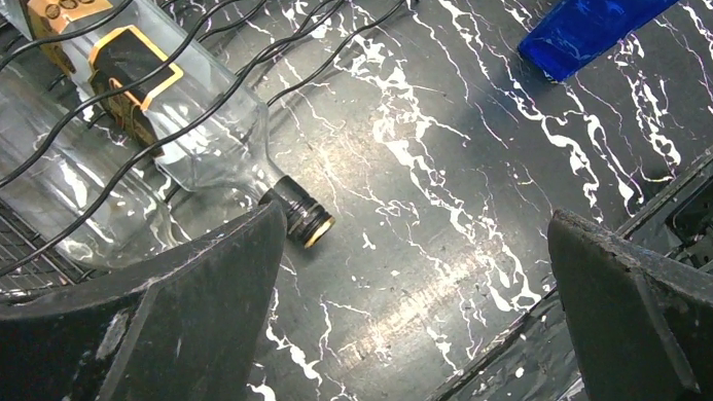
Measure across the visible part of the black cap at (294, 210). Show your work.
Real span ≈ 4.7 cm
Endpoints: (272, 188), (321, 237)
Span in pixels = √((321 - 272)² + (237 - 188)²) = 69 px
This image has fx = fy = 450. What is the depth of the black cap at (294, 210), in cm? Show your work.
Depth = focal length · real span / span in pixels = 450 · 4.7 / 69 = 30.7 cm
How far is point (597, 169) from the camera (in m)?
0.451
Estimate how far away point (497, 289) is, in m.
0.395
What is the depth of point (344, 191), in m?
0.378
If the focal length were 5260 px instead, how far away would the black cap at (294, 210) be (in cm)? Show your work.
Depth = focal length · real span / span in pixels = 5260 · 4.7 / 69 = 358.3 cm
